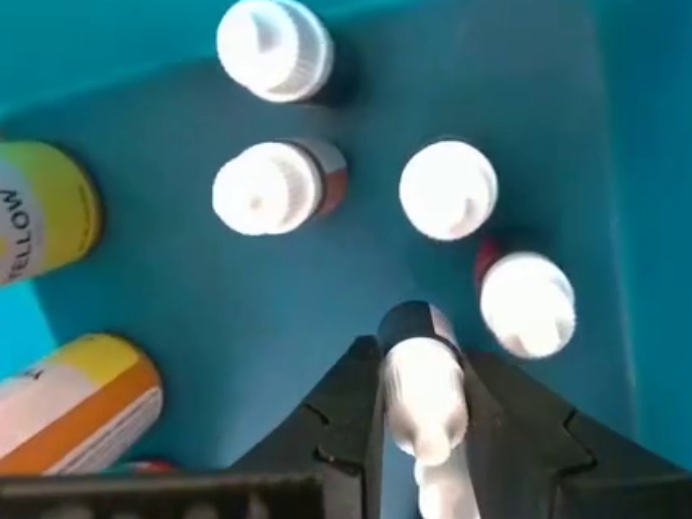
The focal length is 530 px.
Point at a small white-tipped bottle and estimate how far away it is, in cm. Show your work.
Location: (281, 185)
Edges: (279, 141), (279, 232)
Size in the image = 232 − 141 = 91 px
Real size ≈ 1.7 cm
Depth = focal length × real size / size in the image = 530 × 1.7 / 91 = 9.9 cm
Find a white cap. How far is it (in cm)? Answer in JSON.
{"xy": [273, 34], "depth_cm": 8.6}
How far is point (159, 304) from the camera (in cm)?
15.3
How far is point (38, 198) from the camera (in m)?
0.125
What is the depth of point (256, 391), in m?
0.156
